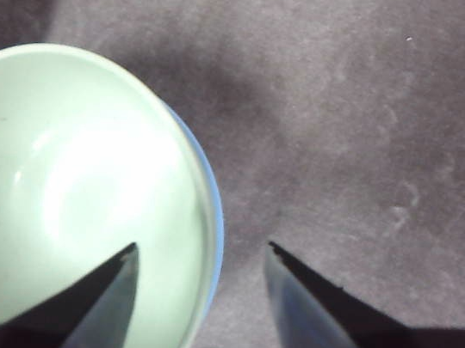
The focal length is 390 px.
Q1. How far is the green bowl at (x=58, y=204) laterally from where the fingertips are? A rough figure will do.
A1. left: 7 cm

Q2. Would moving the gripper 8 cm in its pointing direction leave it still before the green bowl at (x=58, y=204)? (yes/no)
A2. no

